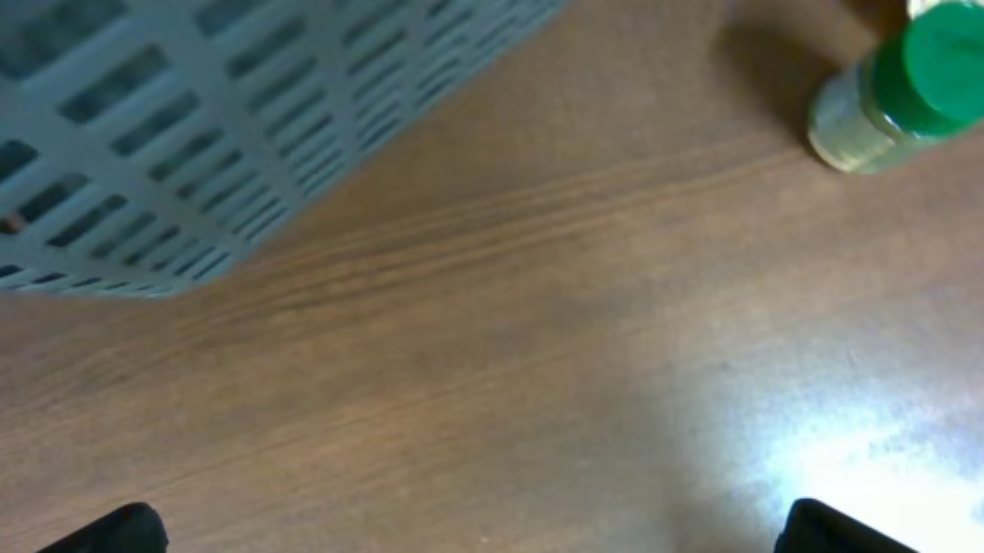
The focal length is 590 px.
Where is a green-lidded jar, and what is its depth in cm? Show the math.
Position in the image: (934, 82)
Edges: (887, 42), (938, 140)
Span in the image = √((938 − 887)² + (140 − 42)²) = 110 px
Physical span ≈ 6.0 cm
Distance from the camera = focal length × physical span / span in the image = 590 × 6.0 / 110 = 32.2 cm
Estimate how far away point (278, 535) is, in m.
0.33
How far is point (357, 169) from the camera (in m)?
0.35
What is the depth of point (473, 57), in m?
0.30
